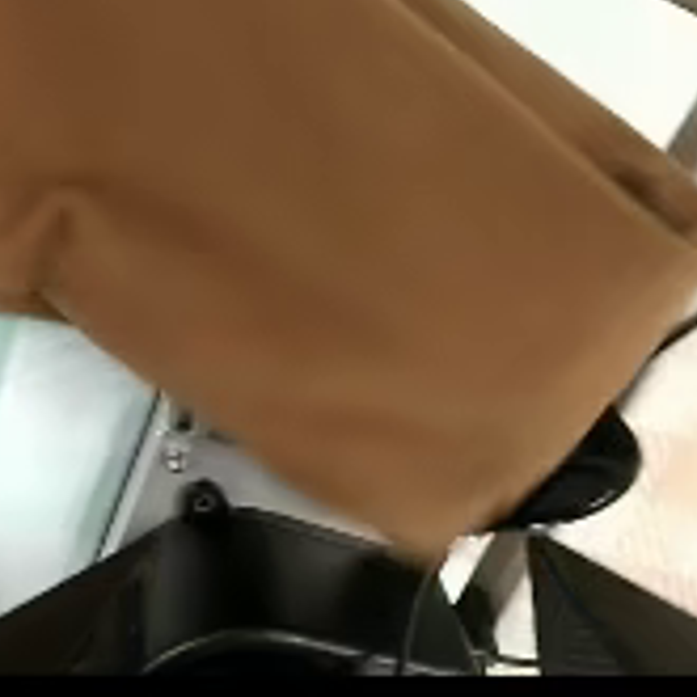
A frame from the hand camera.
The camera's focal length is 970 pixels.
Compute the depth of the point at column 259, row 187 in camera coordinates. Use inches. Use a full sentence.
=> The point at column 259, row 187 appears at a camera distance of 13.4 inches.
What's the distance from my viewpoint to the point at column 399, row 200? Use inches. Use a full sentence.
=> The point at column 399, row 200 sits 13.6 inches from the camera.
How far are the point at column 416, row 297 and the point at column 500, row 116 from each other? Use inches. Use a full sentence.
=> As the crow flies, the point at column 416, row 297 to the point at column 500, row 116 is 2.8 inches.
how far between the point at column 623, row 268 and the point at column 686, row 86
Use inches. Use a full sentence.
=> Taking depth into account, the point at column 623, row 268 and the point at column 686, row 86 are 3.8 inches apart.
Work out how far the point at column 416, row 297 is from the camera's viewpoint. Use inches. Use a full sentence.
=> Along the camera's viewing axis, the point at column 416, row 297 is 14.2 inches out.
